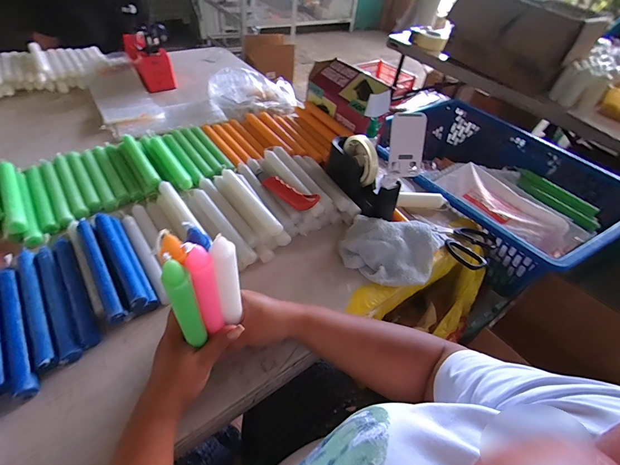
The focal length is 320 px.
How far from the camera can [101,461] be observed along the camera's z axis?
1.092 feet

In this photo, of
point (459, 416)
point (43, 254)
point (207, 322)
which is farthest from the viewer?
point (43, 254)

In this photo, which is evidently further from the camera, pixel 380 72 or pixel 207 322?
pixel 380 72

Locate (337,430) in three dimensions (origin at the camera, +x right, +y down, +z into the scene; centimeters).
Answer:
(2.7, 19.0, 30.7)

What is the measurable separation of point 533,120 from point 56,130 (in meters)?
1.57

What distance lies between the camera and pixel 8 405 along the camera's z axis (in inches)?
13.48

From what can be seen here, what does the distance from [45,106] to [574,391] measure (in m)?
1.14

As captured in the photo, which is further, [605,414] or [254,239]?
[254,239]

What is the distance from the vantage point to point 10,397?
0.35 meters

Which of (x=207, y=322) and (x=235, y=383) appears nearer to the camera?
(x=207, y=322)

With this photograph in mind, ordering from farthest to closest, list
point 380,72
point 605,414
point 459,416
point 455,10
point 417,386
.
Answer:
point 380,72
point 455,10
point 417,386
point 459,416
point 605,414

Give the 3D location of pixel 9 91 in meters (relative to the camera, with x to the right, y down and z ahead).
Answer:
(-0.788, -0.371, 0.837)

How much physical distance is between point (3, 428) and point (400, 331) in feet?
1.48

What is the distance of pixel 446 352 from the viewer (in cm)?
39.8

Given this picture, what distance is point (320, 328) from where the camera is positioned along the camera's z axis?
39.1cm

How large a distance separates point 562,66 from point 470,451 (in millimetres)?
1452

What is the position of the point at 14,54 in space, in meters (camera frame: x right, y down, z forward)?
(-0.866, -0.521, 0.933)

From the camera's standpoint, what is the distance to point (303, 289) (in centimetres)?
51.3

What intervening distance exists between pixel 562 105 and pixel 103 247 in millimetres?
1513

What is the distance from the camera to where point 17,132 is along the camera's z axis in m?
0.74

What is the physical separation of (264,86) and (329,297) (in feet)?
2.12

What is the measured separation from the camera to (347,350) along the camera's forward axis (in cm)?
39.4

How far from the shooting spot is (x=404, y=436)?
255mm
